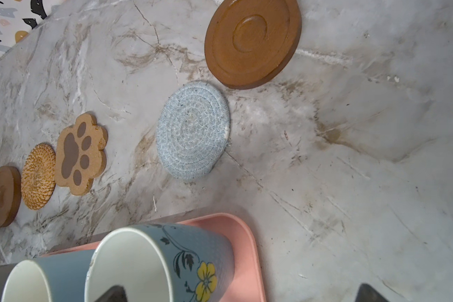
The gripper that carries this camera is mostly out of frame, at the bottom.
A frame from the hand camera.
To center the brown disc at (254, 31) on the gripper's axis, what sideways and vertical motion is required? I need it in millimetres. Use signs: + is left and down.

-18, -91

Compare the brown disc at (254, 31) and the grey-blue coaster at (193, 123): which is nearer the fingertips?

grey-blue coaster

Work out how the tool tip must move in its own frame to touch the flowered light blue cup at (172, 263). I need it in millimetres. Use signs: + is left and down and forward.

+39, +26, +40

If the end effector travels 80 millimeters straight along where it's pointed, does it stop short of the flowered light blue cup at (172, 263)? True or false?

false

